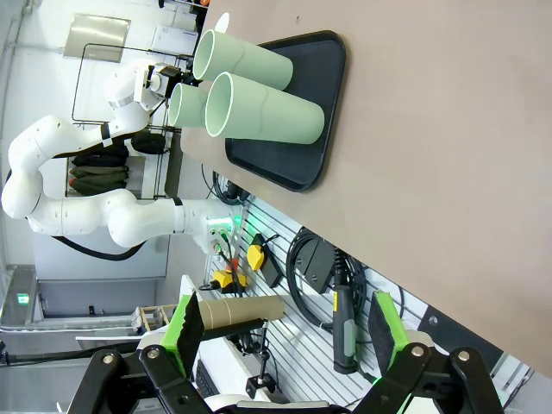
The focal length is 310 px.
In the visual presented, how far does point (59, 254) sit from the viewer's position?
11.877 feet

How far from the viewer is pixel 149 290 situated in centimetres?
461.2

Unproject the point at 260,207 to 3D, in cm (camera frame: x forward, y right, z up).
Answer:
(87.8, -4.7, 2.3)

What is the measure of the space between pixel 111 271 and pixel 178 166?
183.7cm

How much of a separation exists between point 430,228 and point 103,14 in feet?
14.833

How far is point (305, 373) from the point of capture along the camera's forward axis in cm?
70.5

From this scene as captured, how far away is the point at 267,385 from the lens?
0.787 m

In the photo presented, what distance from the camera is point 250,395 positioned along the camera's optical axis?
0.785 metres

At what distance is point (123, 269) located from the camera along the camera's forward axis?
13.731 feet

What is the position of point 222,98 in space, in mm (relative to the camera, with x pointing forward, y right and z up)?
(409, -76, 162)

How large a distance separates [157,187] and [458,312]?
4.332 m

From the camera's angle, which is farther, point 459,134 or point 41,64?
point 41,64

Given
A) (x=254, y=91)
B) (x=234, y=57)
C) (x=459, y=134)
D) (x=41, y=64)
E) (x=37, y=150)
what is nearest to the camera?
(x=459, y=134)

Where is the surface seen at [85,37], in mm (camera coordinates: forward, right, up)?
(3053, -2490, 2322)

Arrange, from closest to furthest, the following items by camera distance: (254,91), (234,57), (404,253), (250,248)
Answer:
1. (404,253)
2. (254,91)
3. (234,57)
4. (250,248)

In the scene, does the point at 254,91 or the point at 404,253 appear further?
the point at 254,91

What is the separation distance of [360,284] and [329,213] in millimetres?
199

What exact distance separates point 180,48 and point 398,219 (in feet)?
13.821

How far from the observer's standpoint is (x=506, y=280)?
0.783 feet

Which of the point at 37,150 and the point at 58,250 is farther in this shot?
the point at 58,250

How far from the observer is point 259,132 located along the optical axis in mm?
403

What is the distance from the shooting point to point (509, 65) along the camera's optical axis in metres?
0.224

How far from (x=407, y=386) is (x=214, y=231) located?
91.3 cm
